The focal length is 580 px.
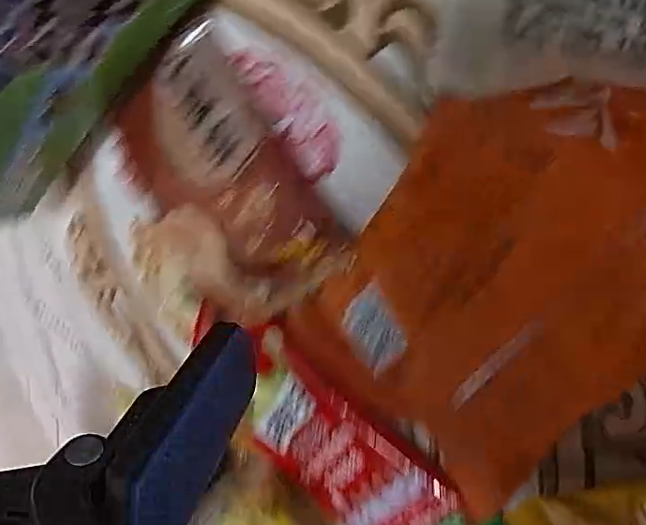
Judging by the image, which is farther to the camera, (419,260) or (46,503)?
(419,260)

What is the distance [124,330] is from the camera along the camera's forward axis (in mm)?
259

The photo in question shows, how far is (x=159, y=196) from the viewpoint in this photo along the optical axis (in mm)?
201

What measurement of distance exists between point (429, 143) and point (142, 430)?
0.269 ft

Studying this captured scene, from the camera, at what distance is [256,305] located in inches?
7.15

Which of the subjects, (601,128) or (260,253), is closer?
(601,128)

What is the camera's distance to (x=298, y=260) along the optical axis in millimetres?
162

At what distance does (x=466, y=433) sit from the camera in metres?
0.14

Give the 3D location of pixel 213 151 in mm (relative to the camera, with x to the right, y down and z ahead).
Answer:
(-34, -33, 173)

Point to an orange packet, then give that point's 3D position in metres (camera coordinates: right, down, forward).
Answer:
(546, 256), at (0.045, -0.001, 0.111)

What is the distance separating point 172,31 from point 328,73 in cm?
6.4

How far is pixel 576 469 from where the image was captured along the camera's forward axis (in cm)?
12.4

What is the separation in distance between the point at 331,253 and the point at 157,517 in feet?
0.29

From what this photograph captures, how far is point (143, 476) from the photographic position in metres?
0.08

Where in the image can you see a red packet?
(377, 481)

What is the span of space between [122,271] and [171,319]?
0.04 metres

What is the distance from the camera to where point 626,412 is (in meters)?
0.11

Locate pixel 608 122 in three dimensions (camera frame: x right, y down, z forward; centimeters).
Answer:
(5.2, -2.5, 9.5)

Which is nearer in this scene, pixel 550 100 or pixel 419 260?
pixel 550 100
